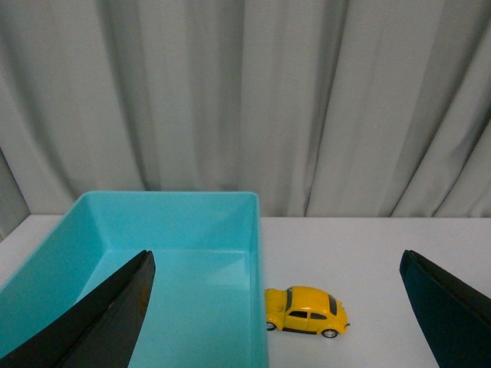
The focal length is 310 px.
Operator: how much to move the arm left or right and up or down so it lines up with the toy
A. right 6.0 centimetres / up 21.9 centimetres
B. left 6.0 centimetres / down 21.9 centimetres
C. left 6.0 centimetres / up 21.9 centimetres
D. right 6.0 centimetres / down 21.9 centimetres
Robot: D
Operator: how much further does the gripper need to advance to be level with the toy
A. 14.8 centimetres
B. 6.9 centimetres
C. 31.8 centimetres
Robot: A
